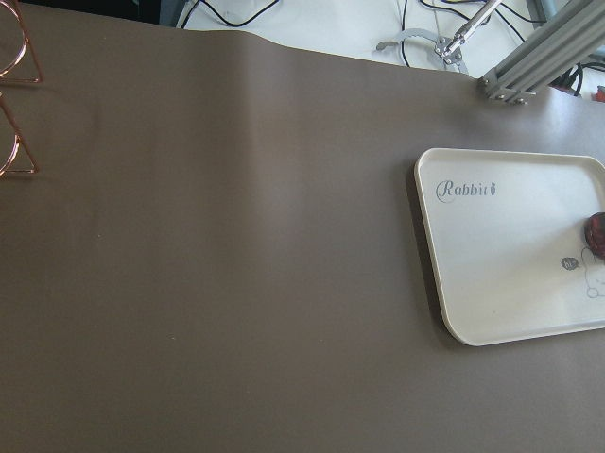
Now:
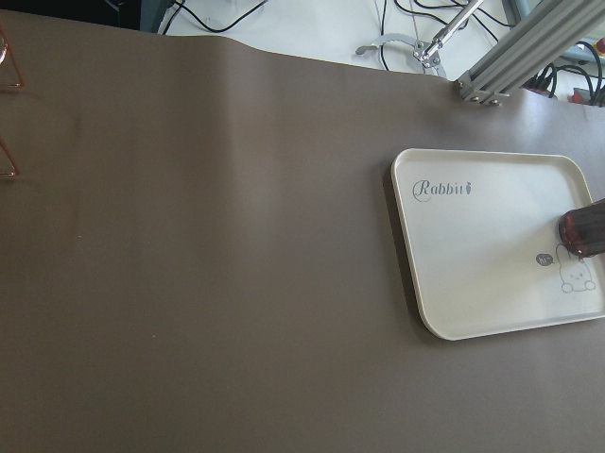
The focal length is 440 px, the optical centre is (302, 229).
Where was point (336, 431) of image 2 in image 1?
[356, 438]
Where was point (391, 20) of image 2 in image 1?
[412, 15]
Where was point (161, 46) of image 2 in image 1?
[180, 41]
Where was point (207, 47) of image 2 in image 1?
[227, 42]
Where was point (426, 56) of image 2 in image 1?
[448, 52]
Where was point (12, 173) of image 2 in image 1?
[32, 170]
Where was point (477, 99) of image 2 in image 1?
[503, 97]
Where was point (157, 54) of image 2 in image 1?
[177, 49]
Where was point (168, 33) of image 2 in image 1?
[187, 27]
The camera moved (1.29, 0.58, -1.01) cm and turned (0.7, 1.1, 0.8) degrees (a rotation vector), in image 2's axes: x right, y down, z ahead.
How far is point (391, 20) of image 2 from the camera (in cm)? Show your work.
Same point in image 1: (412, 15)
Lens distortion: small
Corrected for the turn = (412, 15) rotated by (-0.7, -1.1, -0.8) degrees = (400, 21)
Shift in x = 400 - 391 = 9 px, too small to triangulate
Depth: about 74.8 cm
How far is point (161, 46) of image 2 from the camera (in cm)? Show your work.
Same point in image 1: (180, 41)
Lens distortion: small
Corrected for the turn = (180, 41) rotated by (-0.7, -1.1, -0.8) degrees = (169, 48)
Shift in x = 169 - 161 = 8 px, too small to triangulate
Depth: about 46.2 cm
